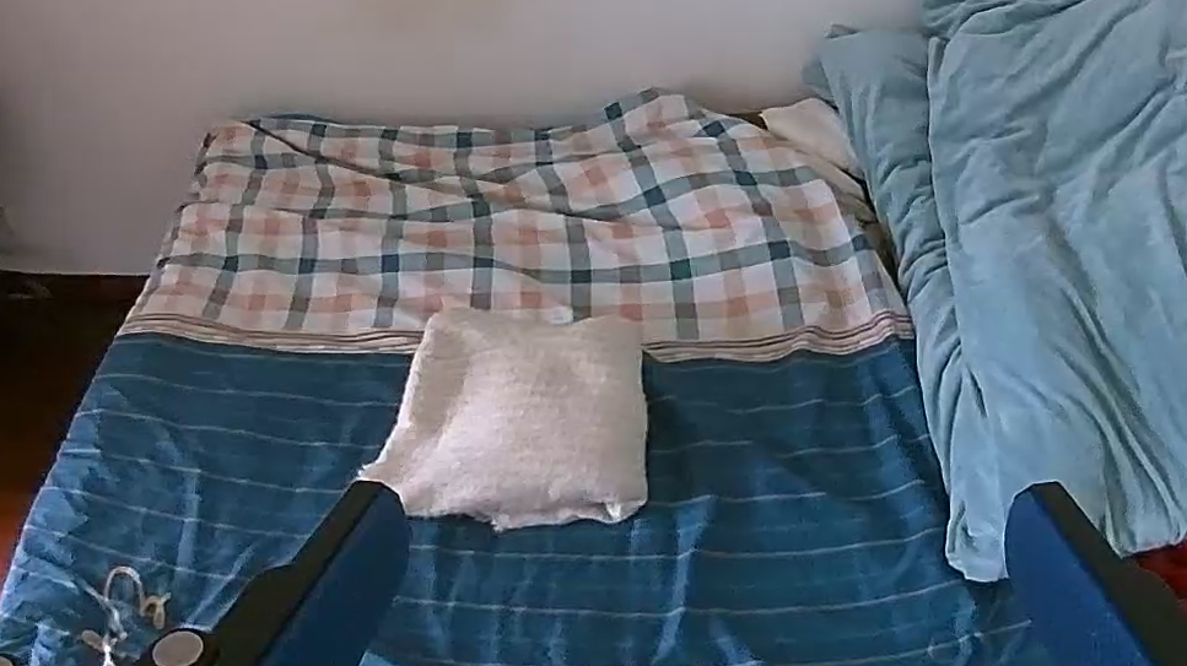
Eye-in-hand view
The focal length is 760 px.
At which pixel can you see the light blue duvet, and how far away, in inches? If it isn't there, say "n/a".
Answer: (1165,228), 31.1 in
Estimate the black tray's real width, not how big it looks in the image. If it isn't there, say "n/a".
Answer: n/a
